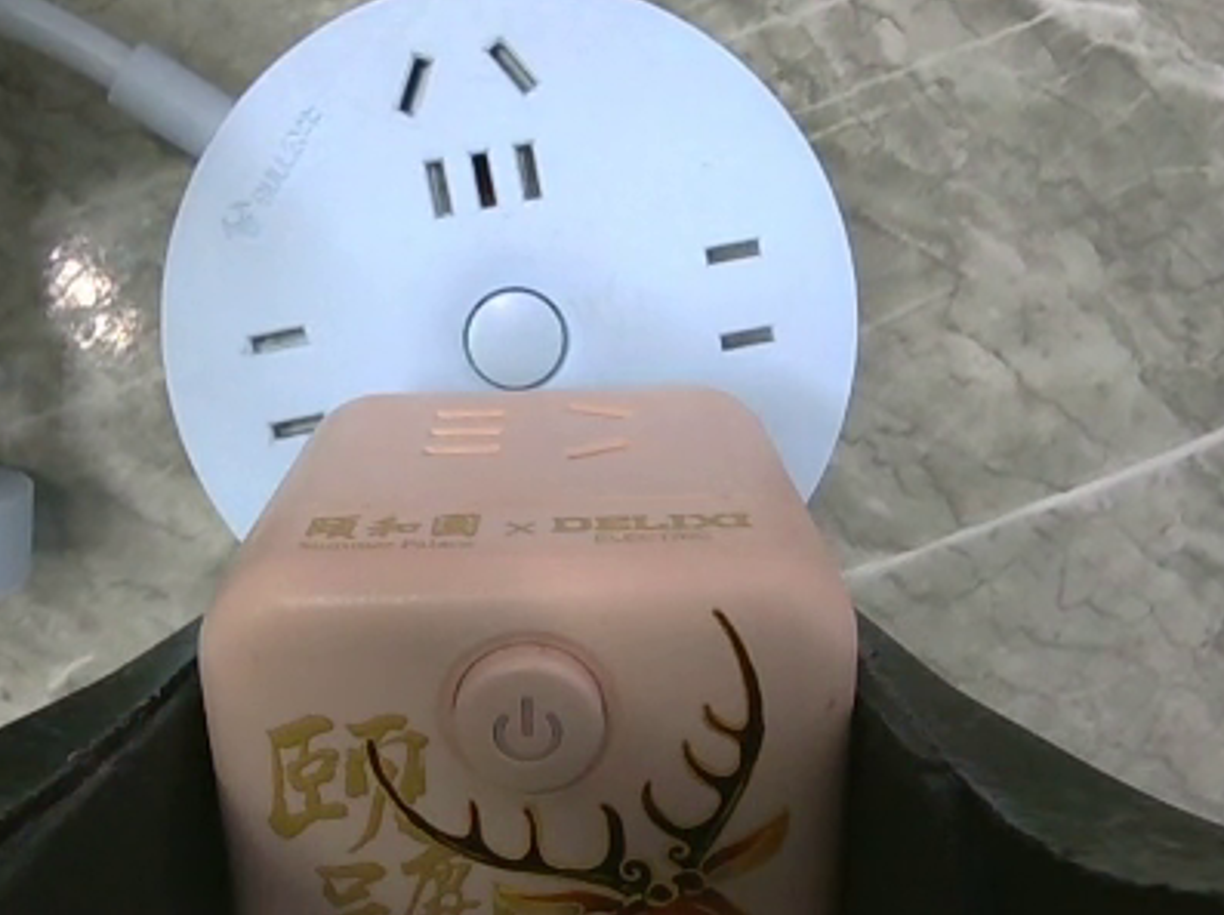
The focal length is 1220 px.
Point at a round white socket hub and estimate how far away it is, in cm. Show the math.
Location: (494, 180)
Edge pixels: (168, 267), (838, 223)
Span in pixels = √((838 - 168)² + (267 - 223)²) = 671 px
Real span ≈ 9.4 cm
Depth = focal length · real span / span in pixels = 1220 · 9.4 / 671 = 17.1 cm
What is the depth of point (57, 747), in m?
0.093
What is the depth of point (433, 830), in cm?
10.5
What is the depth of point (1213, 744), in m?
0.228
